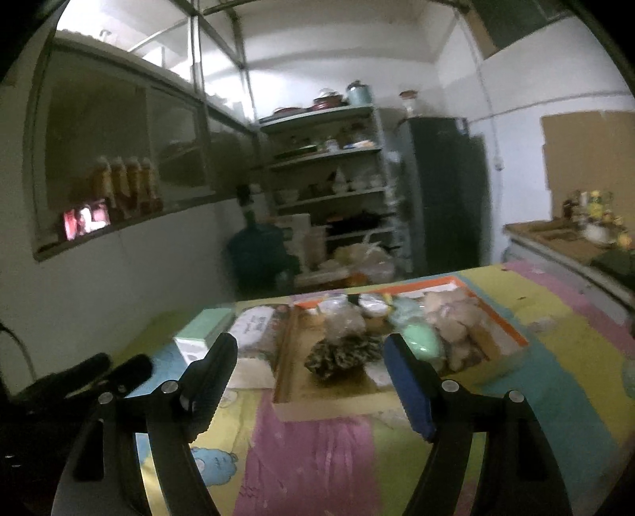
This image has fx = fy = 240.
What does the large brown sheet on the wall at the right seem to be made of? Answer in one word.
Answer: Cardboard
How far is the point near (x=457, y=318) from where the picture was taken? Roughly is fine.
Answer: 22 centimetres
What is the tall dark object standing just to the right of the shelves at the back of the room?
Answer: It looks like a dark refrigerator.
Need depth of the spot at pixel (x=442, y=133) from the camera. Roughly is fine.
Answer: 147 centimetres
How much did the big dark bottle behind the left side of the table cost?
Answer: I can't tell its price from the photo.
